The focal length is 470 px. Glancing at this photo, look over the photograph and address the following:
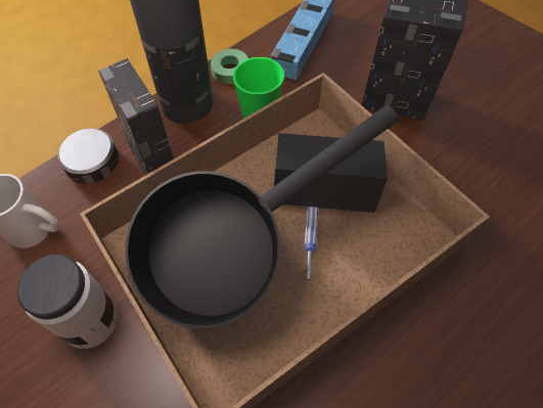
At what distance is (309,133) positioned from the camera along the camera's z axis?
729mm

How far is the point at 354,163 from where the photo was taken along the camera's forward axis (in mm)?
598

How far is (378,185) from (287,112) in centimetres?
19.1

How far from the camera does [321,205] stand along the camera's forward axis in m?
0.640

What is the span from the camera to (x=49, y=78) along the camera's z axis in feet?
5.529

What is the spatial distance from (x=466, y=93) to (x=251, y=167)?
37.2 cm

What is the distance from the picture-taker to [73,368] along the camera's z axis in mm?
553

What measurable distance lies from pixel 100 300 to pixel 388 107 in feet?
1.249

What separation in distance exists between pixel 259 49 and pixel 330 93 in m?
0.200

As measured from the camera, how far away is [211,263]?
1.936ft

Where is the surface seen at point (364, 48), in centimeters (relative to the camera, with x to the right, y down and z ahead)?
(16.2, -27.2, 82.6)

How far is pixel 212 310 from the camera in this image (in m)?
0.581

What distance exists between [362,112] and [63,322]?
1.528 ft

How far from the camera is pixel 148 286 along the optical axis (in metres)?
0.540

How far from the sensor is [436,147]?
28.34 inches

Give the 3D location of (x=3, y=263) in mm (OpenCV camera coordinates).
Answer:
(-371, 83, 618)

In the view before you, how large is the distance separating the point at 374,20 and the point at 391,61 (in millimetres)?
240

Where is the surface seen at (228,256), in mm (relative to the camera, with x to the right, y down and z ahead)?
(-55, 66, 592)
